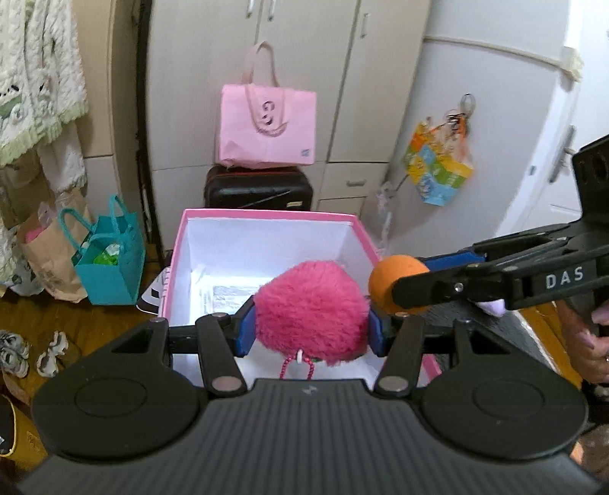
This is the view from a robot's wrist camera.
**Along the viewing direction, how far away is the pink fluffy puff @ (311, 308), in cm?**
12.5 cm.

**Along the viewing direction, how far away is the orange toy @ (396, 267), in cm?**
16.2 cm.

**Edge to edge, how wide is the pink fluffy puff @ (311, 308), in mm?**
53 mm.

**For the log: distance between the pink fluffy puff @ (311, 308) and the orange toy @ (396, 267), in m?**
0.064 m.

